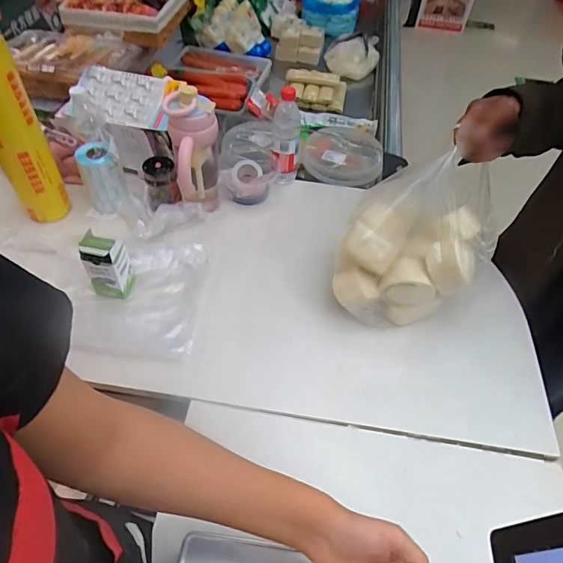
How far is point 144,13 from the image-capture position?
1.381m

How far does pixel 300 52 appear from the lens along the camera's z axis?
207.1cm

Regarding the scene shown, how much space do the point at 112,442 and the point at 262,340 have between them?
0.455 metres

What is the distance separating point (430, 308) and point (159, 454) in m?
0.558

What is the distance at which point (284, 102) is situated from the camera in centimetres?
98.2

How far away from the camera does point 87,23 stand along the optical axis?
1360 mm

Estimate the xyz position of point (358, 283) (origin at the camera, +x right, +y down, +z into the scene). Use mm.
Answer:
(141, 3, 815)

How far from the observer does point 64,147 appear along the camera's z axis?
1.028 metres

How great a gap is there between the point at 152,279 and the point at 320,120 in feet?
3.257

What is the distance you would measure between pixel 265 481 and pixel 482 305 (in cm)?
52.9

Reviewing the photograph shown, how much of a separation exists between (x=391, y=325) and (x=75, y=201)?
2.570 ft

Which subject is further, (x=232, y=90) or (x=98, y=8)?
(x=232, y=90)

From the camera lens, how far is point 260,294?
0.896 m

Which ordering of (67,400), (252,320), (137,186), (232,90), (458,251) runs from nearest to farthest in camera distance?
1. (67,400)
2. (458,251)
3. (252,320)
4. (137,186)
5. (232,90)

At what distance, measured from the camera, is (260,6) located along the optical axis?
2470mm

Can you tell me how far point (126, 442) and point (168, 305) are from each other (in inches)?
18.18

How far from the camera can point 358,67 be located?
76.92 inches

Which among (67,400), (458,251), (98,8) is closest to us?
(67,400)

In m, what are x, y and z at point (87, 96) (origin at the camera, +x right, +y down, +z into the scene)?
(-0.433, -0.413, 0.992)

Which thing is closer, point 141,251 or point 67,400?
point 67,400

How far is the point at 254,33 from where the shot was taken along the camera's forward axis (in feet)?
6.602

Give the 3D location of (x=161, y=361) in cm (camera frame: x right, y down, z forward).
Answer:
(-20.4, 13.5, 75.2)

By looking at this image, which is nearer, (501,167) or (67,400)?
(67,400)
